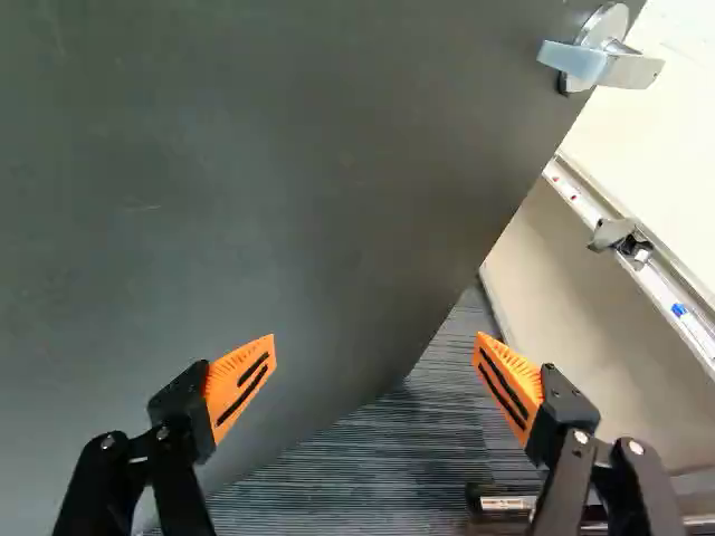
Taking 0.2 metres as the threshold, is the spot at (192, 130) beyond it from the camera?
No

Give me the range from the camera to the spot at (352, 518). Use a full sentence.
The distance from the camera to the spot at (352, 518) is 0.74 metres.

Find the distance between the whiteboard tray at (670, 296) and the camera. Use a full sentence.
The distance between the camera and the whiteboard tray at (670, 296) comes out to 0.54 metres.

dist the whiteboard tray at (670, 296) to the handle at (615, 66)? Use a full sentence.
Between the whiteboard tray at (670, 296) and the handle at (615, 66), the distance is 0.59 metres.

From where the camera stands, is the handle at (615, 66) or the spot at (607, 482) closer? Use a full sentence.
Comparing the handle at (615, 66) and the spot at (607, 482), the smaller distance from the camera belongs to the spot at (607, 482).

